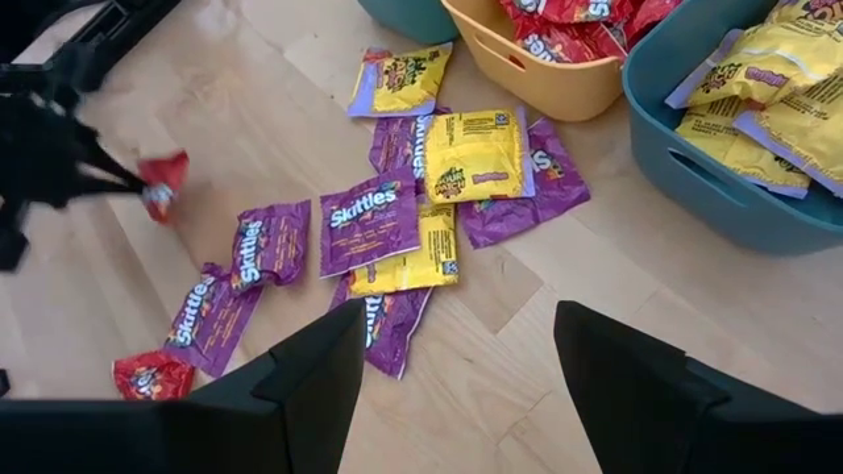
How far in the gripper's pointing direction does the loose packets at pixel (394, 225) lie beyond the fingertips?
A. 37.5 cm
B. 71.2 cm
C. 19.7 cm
C.
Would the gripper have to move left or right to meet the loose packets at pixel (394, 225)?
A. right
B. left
B.
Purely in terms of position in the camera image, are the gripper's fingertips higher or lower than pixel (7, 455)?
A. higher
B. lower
A.
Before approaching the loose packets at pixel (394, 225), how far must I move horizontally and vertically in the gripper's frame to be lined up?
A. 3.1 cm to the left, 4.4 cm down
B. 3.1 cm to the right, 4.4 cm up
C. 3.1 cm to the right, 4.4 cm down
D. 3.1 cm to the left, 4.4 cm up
A.
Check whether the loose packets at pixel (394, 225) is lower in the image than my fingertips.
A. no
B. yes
A.
